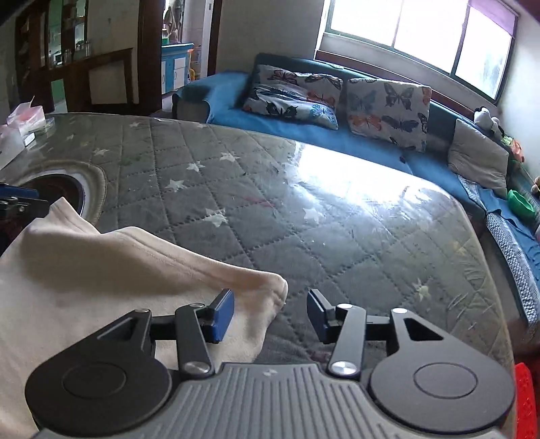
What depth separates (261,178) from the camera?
11.70 inches

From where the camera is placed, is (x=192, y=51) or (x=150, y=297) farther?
(x=192, y=51)

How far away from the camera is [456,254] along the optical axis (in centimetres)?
24.9

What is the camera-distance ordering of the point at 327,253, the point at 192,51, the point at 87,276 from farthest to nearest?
the point at 192,51, the point at 327,253, the point at 87,276

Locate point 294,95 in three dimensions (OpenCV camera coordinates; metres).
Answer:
(0.148, -0.886, 1.422)

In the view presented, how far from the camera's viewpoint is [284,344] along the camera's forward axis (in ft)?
0.52

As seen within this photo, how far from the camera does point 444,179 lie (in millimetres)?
1197

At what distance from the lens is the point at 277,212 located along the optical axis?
0.26 meters

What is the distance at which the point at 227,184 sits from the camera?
0.920 feet

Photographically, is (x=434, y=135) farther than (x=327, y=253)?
Yes

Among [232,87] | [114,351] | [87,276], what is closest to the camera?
[114,351]

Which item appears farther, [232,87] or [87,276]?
[232,87]

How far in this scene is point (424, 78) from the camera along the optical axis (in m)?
1.72

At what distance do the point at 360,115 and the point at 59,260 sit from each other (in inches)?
67.52

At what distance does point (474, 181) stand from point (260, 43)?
1843 millimetres

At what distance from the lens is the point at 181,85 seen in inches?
111.75

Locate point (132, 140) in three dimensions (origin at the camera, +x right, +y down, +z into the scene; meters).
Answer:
(-0.226, -0.153, 0.344)

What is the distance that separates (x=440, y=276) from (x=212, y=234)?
0.782 feet

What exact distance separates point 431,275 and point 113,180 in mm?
384

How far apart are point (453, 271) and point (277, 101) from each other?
1434mm

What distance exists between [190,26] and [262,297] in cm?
443.9

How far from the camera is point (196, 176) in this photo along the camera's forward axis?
0.940 ft

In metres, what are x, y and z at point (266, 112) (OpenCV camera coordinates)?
(-0.024, -0.723, 1.368)
